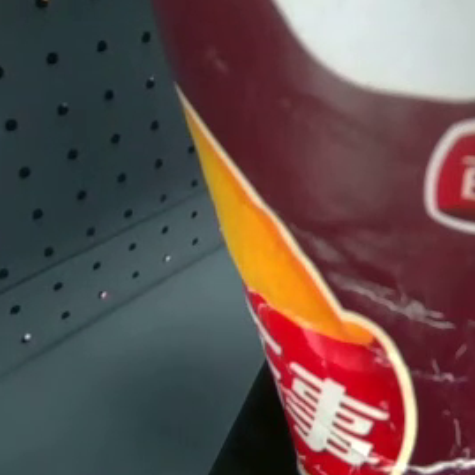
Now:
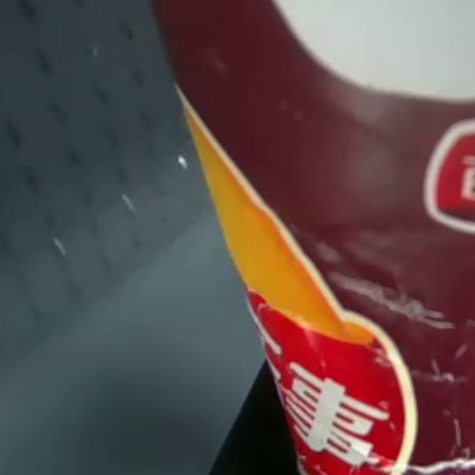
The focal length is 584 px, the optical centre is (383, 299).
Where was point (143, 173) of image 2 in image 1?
hidden
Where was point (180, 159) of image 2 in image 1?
hidden
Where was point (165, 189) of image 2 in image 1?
hidden
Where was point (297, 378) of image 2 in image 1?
on the gripper
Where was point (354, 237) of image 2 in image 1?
on the gripper
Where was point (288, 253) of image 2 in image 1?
on the gripper
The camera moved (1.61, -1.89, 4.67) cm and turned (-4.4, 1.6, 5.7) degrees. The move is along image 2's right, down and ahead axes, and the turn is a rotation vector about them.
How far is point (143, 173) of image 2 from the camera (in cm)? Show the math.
Same point in image 1: hidden, so can't triangulate
Depth ≈ 36.4 cm
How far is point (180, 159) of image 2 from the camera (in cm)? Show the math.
Same point in image 1: hidden, so can't triangulate
Depth ≈ 38.8 cm
